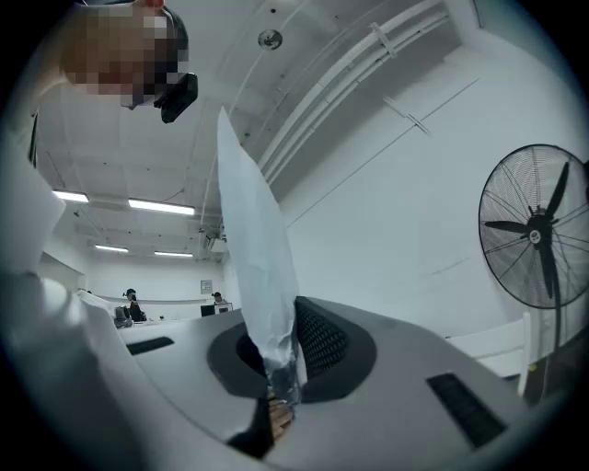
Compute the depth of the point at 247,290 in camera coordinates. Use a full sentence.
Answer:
The distance from the camera to the point at 247,290 is 0.08 m.
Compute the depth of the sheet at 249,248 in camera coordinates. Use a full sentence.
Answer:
The distance from the camera to the sheet at 249,248 is 0.08 m.
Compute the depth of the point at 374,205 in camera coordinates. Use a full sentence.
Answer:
The distance from the camera to the point at 374,205 is 1.11 m.
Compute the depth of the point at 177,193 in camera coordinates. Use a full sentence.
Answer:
The distance from the camera to the point at 177,193 is 2.65 m.
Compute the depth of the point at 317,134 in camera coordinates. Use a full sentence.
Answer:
The distance from the camera to the point at 317,134 is 1.74 m.
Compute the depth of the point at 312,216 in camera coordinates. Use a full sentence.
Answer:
The distance from the camera to the point at 312,216 is 1.71 m.
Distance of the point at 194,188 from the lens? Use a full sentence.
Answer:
Looking through the camera, the point at 194,188 is about 2.72 m away.
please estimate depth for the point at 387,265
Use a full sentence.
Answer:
From the viewpoint of this photo, the point at 387,265 is 0.97 m away.
